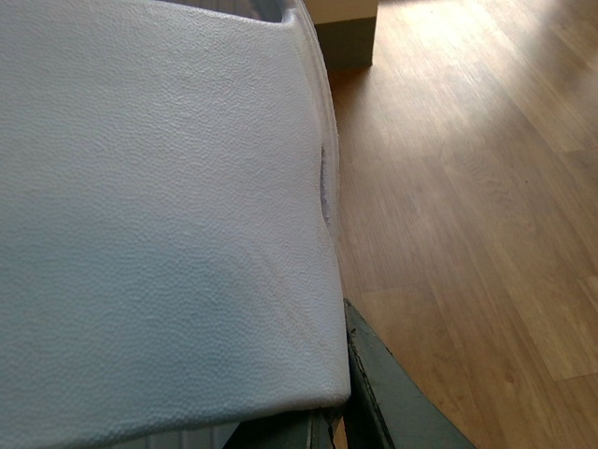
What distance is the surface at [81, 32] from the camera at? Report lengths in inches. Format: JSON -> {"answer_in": 2.6}
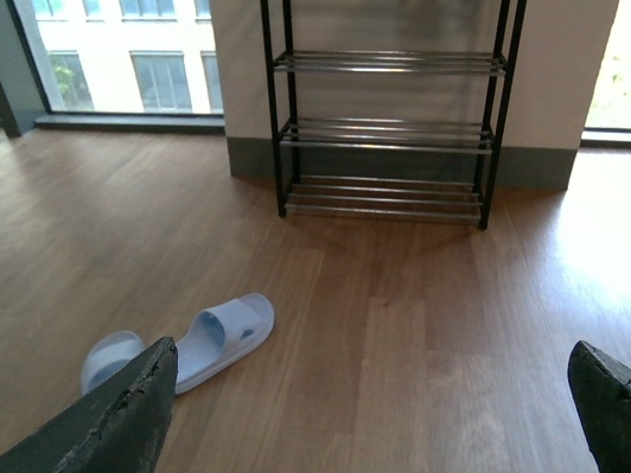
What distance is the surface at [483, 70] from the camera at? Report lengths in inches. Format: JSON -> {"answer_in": 39.2}
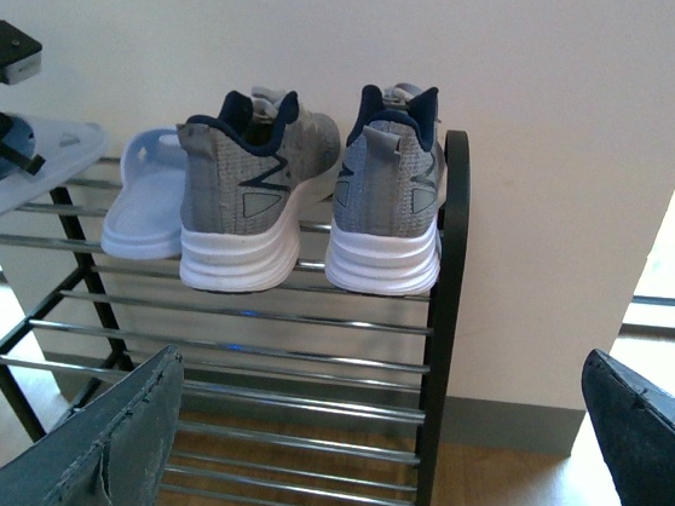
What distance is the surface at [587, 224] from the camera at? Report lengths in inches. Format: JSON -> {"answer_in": 21.7}
